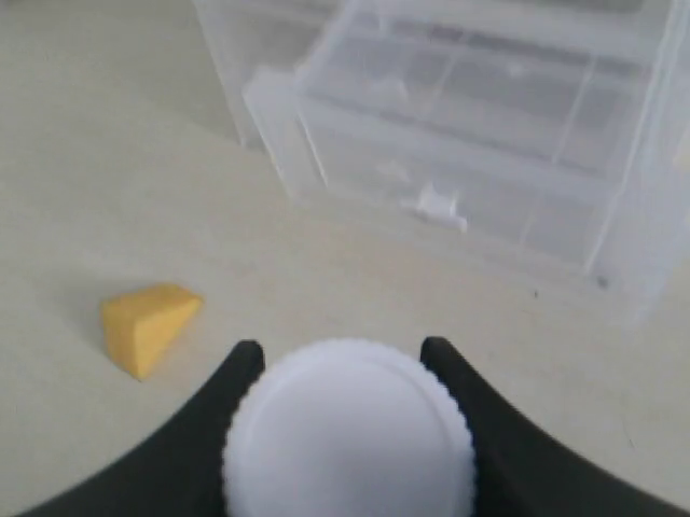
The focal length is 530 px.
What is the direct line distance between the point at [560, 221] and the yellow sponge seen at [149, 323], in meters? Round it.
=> Approximately 0.30 meters.
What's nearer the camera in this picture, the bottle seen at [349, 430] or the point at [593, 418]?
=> The bottle seen at [349, 430].
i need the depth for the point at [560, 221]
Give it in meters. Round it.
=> Approximately 0.39 meters.
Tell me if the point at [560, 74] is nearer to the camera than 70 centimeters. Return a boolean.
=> True
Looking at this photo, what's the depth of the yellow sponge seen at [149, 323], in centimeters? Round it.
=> Approximately 37 centimeters.
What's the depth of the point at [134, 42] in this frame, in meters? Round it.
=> Approximately 0.69 meters.
